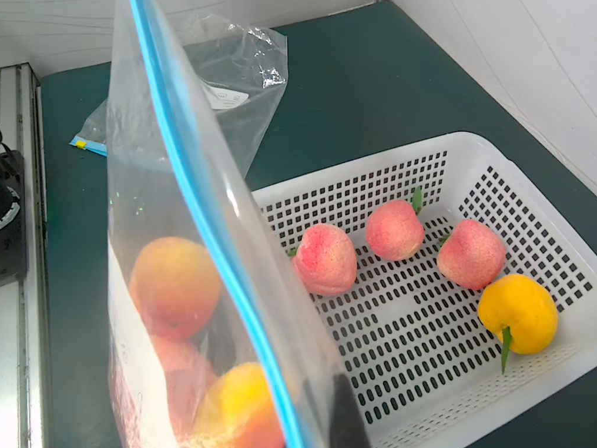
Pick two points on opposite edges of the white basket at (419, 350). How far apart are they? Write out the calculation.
True size ≈ 27.4 cm
Opposite edges: (396, 148), (517, 415)
Apparent size = sqrt((517 - 396)^2 + (415 - 148)^2) = 293 px
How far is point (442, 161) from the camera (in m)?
0.511
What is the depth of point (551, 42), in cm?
63.6
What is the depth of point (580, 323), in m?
0.399
